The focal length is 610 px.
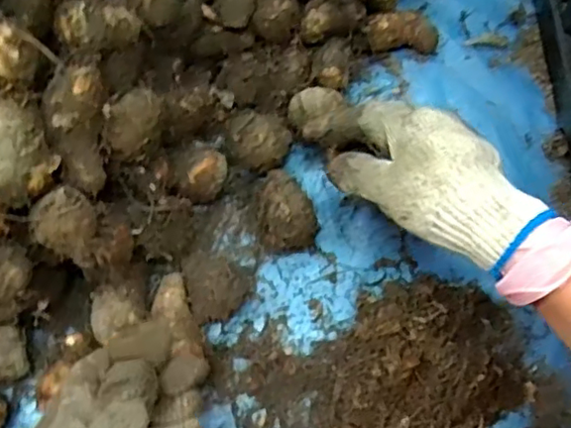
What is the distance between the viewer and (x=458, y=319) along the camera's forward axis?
1.470 ft

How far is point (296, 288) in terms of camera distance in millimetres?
478

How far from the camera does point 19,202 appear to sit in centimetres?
37.2

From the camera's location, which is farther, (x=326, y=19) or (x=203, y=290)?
(x=326, y=19)

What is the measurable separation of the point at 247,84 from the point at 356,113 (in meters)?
0.12

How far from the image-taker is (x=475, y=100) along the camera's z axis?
52.6cm

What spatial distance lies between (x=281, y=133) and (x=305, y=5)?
0.11 meters

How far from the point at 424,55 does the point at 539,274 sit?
0.27 meters

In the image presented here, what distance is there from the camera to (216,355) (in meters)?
0.45

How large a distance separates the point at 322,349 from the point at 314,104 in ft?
0.63

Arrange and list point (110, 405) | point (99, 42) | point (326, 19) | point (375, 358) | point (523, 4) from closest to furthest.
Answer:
point (110, 405)
point (99, 42)
point (375, 358)
point (326, 19)
point (523, 4)

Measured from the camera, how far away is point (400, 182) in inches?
14.39

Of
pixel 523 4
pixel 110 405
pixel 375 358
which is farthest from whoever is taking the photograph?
pixel 523 4

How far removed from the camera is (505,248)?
336mm

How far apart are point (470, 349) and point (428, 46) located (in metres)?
0.26

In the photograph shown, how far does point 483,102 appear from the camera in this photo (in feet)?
1.72

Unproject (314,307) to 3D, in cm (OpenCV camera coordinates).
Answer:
(2.3, 7.3, 47.3)

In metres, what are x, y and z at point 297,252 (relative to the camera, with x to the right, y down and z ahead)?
(0.010, 0.030, 0.485)

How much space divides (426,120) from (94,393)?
253 mm

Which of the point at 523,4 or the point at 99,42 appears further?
the point at 523,4

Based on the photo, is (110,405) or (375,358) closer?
(110,405)

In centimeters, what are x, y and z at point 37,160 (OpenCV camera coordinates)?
(-15.0, -3.3, 36.6)

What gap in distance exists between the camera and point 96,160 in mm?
400
